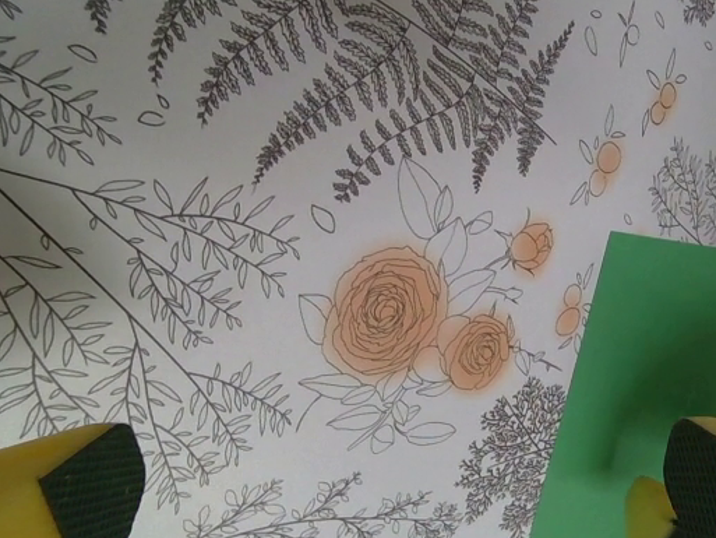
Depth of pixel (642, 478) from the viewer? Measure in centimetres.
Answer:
22.8 centimetres
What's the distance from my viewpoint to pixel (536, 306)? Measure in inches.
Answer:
7.4 inches
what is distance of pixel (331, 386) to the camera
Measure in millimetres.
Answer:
156 millimetres
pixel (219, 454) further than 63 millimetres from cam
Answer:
yep
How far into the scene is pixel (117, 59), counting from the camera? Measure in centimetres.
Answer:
11.0 centimetres
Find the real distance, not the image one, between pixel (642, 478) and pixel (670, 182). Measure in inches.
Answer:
5.0 inches
